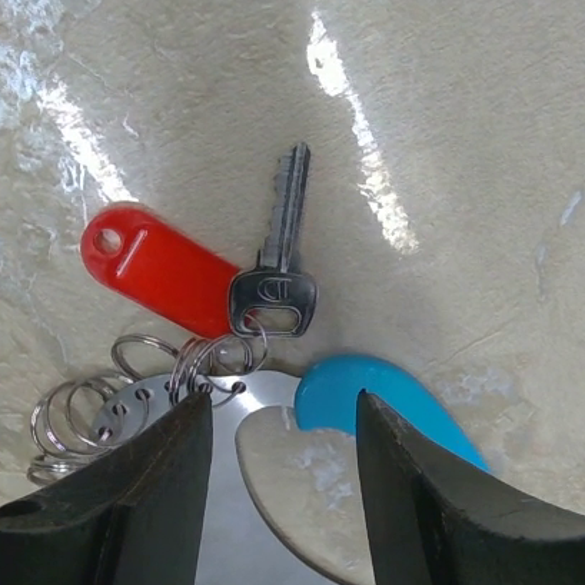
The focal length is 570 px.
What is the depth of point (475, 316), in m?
0.16
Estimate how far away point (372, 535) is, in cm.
12.2
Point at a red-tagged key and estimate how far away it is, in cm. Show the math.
Pixel: (138, 255)
Edge pixels: (87, 226), (228, 302)
Span in the image = sqrt((228 - 87)^2 + (302 - 226)^2) = 160 px
True span ≈ 4.1 cm
Depth = focal length * true span / span in the image = 570 * 4.1 / 160 = 14.6 cm
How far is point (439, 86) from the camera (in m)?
0.13
